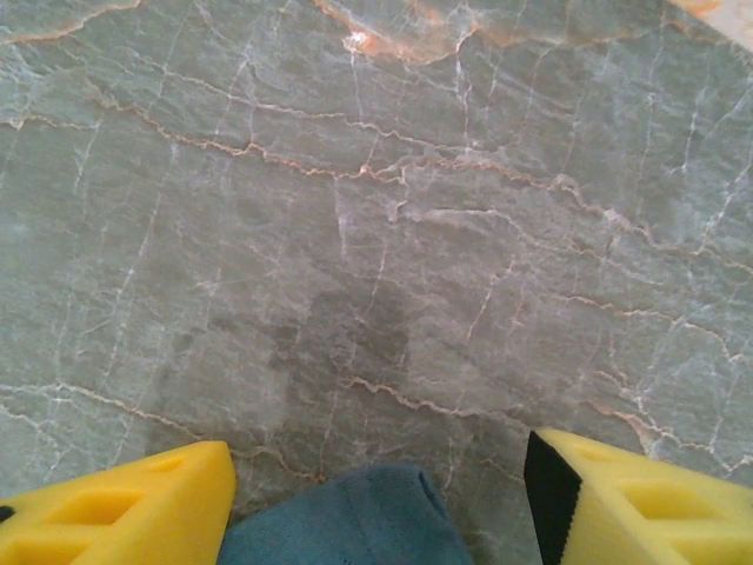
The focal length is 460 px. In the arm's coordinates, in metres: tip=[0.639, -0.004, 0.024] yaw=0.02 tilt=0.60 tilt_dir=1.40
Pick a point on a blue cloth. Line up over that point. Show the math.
Blue cloth: at (380, 514)
Where the gripper would land: (374, 450)
Gap right in the picture: about 0.001 m
Gap up in the picture: about -0.012 m
Picture right, in the arm's axes = (cos(yaw), sin(yaw)) = (cos(0.02), sin(0.02)) = (1.000, 0.020)
Picture up, in the arm's axes = (-sin(yaw), cos(yaw)) = (-0.020, 1.000)
Move = gap right * picture right + gap up * picture up = 0.001 * (1.000, 0.020) + (-0.012) * (-0.020, 1.000) = (0.001, -0.012) m
Target = tip + move = (0.639, -0.004) + (0.001, -0.012) = (0.640, -0.016) m
Distance to move = sqrt(0.001^2 + (-0.012)^2) = 0.012 m
Lined up to begin with (within 0.02 m)? 0.012 < 0.02, so yes
